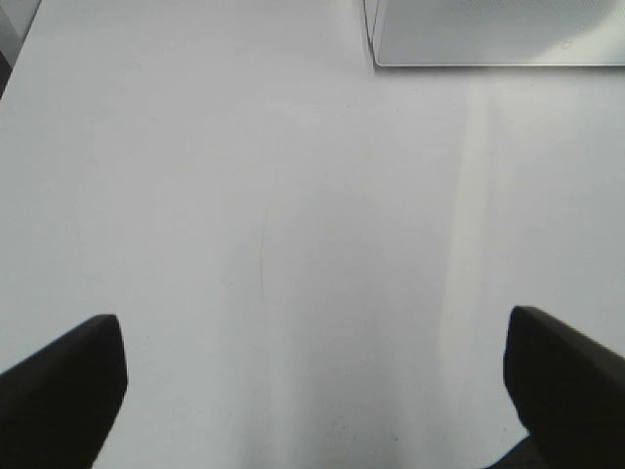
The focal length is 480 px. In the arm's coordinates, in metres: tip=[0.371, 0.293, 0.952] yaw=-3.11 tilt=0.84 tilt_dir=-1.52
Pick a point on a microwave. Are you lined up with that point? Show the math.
Microwave: pixel (489, 39)
Where the gripper would land if it went straight down: (308, 416)
Offset right in the image ~ 0.162 m
Offset up in the image ~ 0.316 m
Image right, in the arm's axes = (cos(yaw), sin(yaw)) = (cos(-3.11), sin(-3.11)) = (-1.000, -0.032)
Image up, in the arm's axes = (-sin(yaw), cos(yaw)) = (0.032, -1.000)
Move = offset right * image right + offset up * image up = 0.162 * (-1.000, -0.032) + 0.316 * (0.032, -1.000) = (-0.152, -0.321) m
Target = tip + move = (0.371, 0.293) + (-0.152, -0.321) = (0.219, -0.028) m
Length of the move = sqrt((-0.152)**2 + (-0.321)**2) = 0.355 m
Lined up (within 0.02 m)? 0.355 >= 0.02, so no
